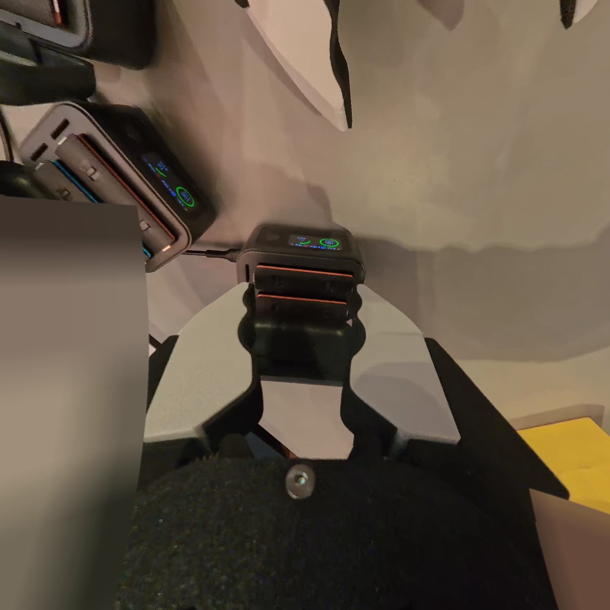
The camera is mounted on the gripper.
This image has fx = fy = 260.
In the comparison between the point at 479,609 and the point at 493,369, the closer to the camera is the point at 479,609.
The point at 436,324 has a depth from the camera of 0.23 m.
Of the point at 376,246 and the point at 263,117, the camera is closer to the point at 263,117.
